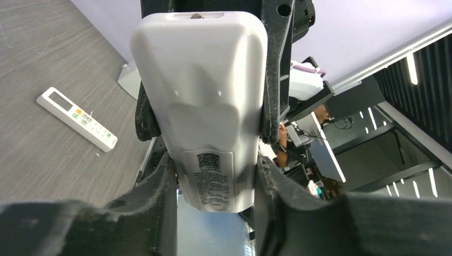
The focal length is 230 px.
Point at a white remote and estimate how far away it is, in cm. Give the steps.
Location: (55, 102)
Edge pixels: (72, 127), (84, 111)
Size in pixels = sqrt((84 - 72)^2 + (127 - 111)^2) = 20 px
True size: about 3.7 cm
Depth = focal length * true size / size in pixels = 230 * 3.7 / 20 = 42.5 cm
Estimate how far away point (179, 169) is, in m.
0.12
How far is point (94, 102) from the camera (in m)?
0.50
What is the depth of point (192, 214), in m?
0.61
